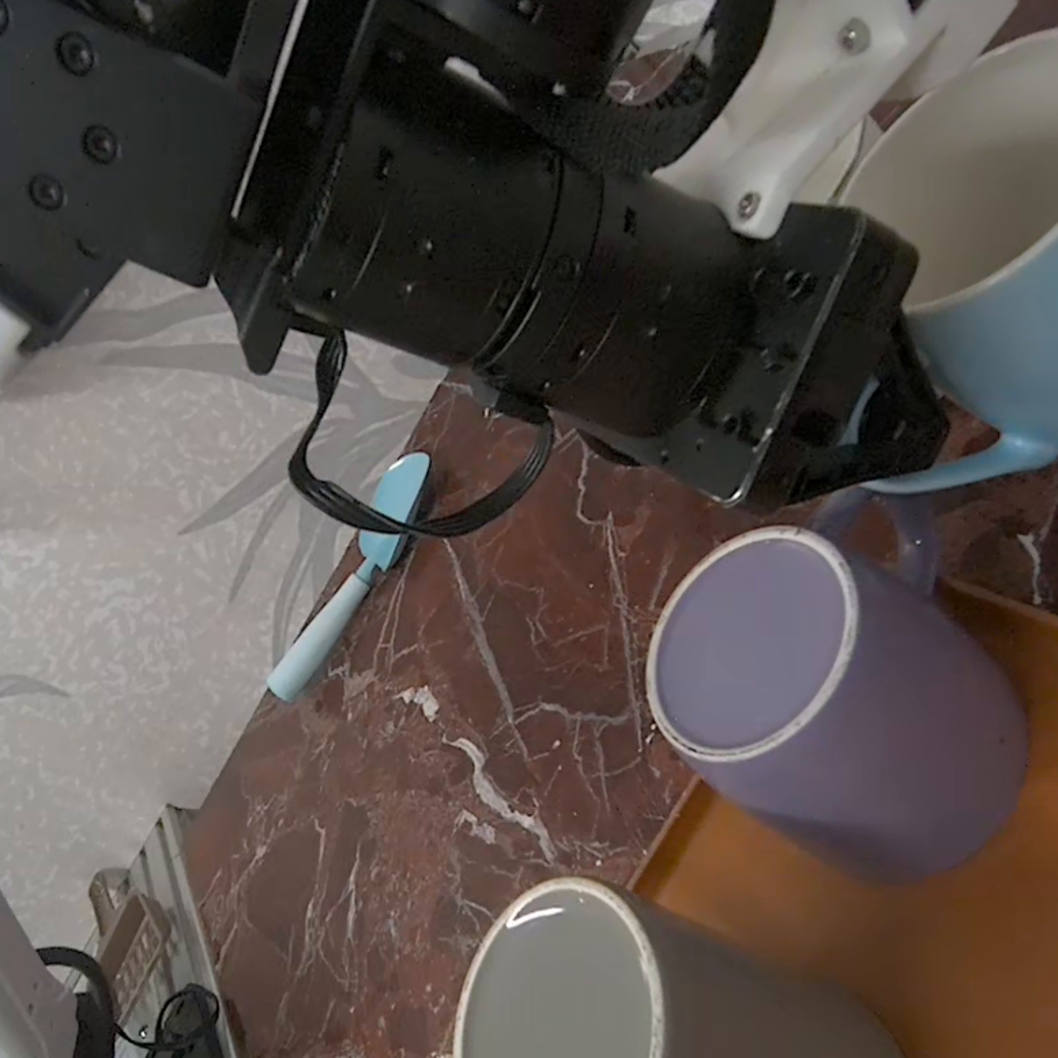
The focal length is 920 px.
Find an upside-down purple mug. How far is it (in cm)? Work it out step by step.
Pixel: (855, 699)
Edges: (739, 806), (941, 604)
Span in pixels = √((941 − 739)² + (806 − 604)²) = 286 px
True span ≈ 8.2 cm
Depth = focal length × true span ÷ span in pixels = 920 × 8.2 ÷ 286 = 26.4 cm
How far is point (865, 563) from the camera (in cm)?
26.9
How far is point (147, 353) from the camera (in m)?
0.720
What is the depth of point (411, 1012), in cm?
46.5
